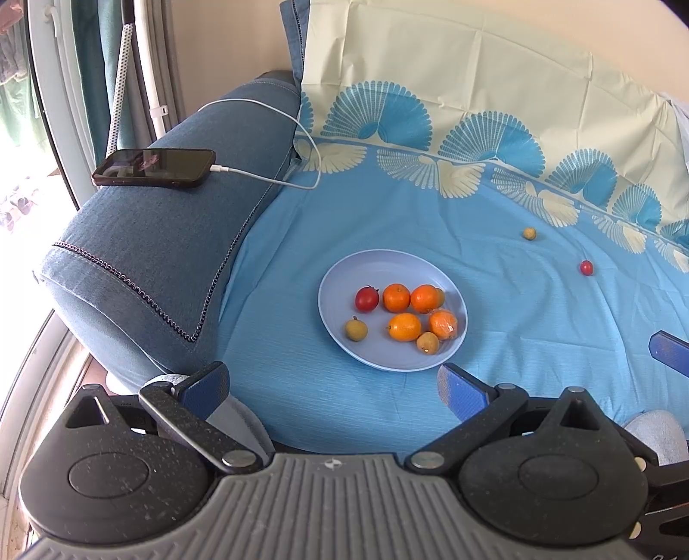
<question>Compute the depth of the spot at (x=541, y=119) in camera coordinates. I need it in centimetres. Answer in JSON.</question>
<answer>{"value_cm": 58.9}</answer>
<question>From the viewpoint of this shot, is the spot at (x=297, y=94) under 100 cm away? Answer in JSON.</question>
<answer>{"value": true}</answer>
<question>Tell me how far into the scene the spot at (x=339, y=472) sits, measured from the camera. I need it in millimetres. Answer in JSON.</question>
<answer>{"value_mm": 55}</answer>
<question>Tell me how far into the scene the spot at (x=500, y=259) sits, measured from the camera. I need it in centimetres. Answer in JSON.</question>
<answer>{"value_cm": 50.7}</answer>
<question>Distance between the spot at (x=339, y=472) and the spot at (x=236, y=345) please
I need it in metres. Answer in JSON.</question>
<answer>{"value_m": 0.341}</answer>
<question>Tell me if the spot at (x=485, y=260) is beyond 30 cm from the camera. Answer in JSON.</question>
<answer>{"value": true}</answer>
